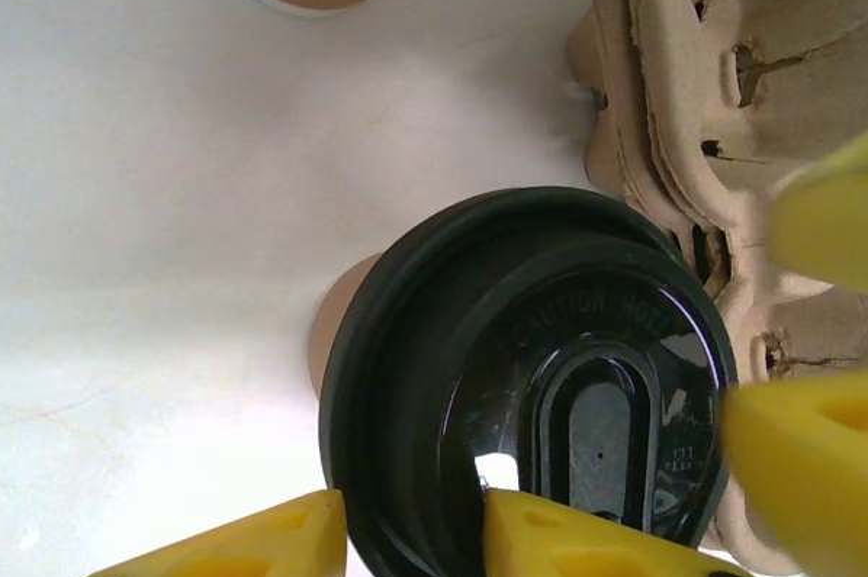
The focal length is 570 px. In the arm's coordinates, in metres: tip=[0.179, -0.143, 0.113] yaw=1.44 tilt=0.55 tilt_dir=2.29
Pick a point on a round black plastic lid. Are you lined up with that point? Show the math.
Round black plastic lid: pixel (521, 380)
Where the gripper would land: (415, 518)
Offset right in the picture ≈ 0.017 m
Offset up in the picture ≈ 0.022 m
Picture right, in the arm's axes = (cos(yaw), sin(yaw)) = (cos(1.44), sin(1.44)) = (0.130, 0.991)
Picture up, in the arm's axes = (-sin(yaw), cos(yaw)) = (-0.991, 0.130)
Move = offset right * picture right + offset up * picture up = 0.017 * (0.130, 0.991) + 0.022 * (-0.991, 0.130) = (-0.020, 0.020) m
Goal = tip + move = (0.179, -0.143) + (-0.020, 0.020) = (0.159, -0.123) m
Distance to move = sqrt((-0.020)^2 + 0.020^2) = 0.028 m
Lined up (within 0.02 m)? 0.028 >= 0.02, so no
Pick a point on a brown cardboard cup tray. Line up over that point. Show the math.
Brown cardboard cup tray: pixel (695, 90)
Where the gripper would land: (415, 518)
Offset right in the picture ≈ 0.092 m
Offset up in the picture ≈ 0.088 m
Picture right, in the arm's axes = (cos(yaw), sin(yaw)) = (cos(1.44), sin(1.44)) = (0.130, 0.991)
Picture up, in the arm's axes = (-sin(yaw), cos(yaw)) = (-0.991, 0.130)
Move = offset right * picture right + offset up * picture up = 0.092 * (0.130, 0.991) + 0.088 * (-0.991, 0.130) = (-0.075, 0.103) m
Goal = tip + move = (0.179, -0.143) + (-0.075, 0.103) = (0.104, -0.040) m
Distance to move = sqrt((-0.075)^2 + 0.103^2) = 0.127 m
Lined up before moving (within 0.02 m)? 0.127 >= 0.02, so no
